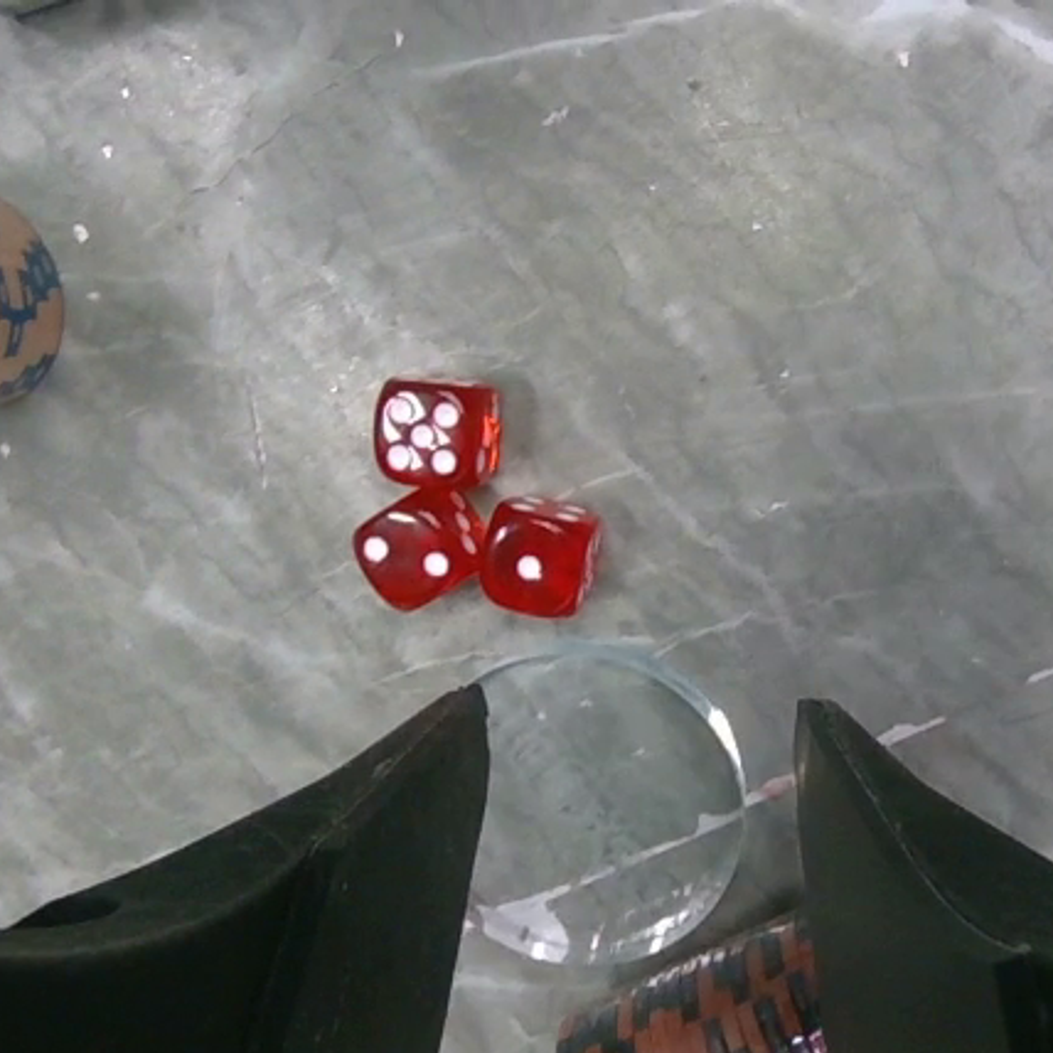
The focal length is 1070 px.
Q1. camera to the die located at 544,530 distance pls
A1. Approximately 7 inches.

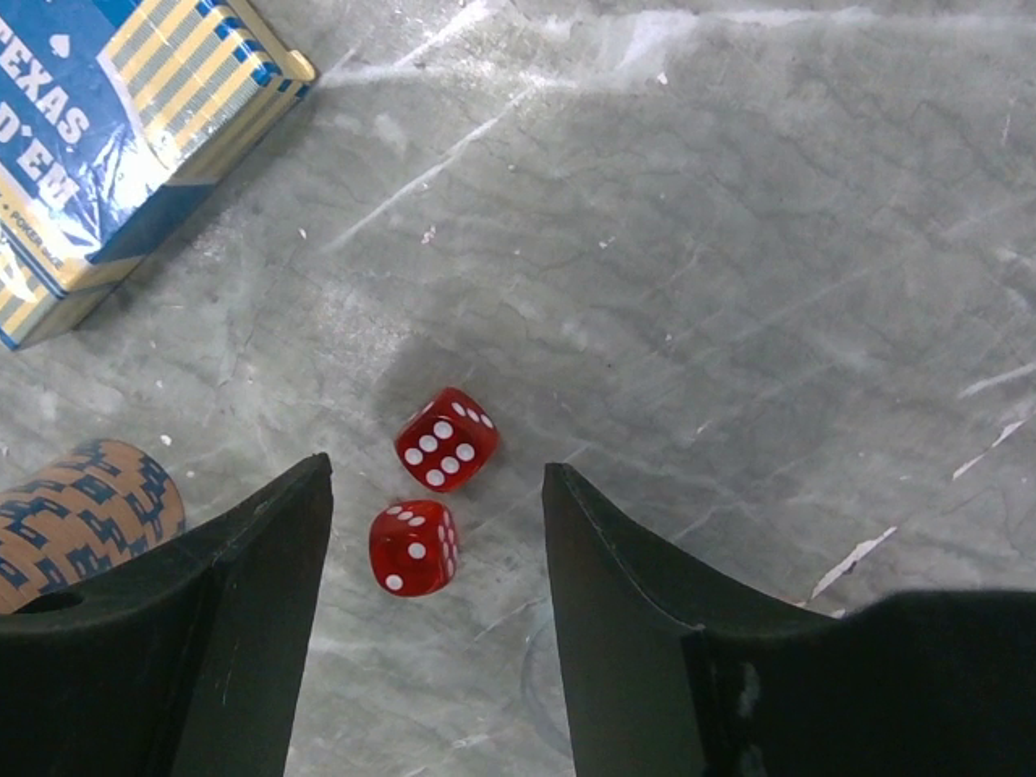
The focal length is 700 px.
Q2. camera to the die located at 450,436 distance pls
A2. Approximately 6 inches.

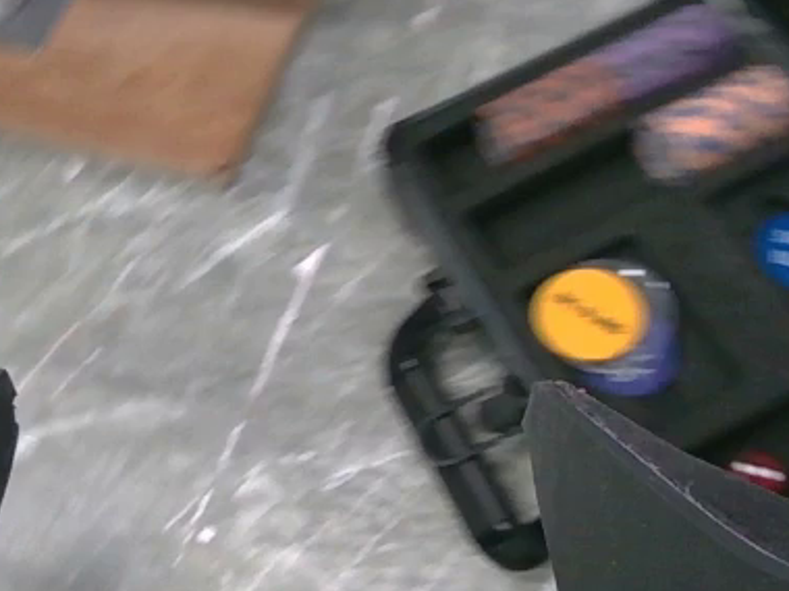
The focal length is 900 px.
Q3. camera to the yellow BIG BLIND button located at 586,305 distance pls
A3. Approximately 17 inches.

